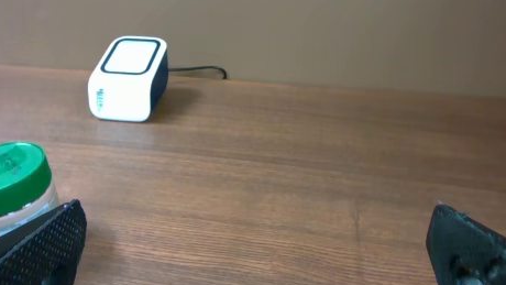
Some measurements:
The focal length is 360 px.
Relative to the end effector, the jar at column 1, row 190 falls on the left.
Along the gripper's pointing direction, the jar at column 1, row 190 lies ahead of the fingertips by one hundred twenty-five millimetres.
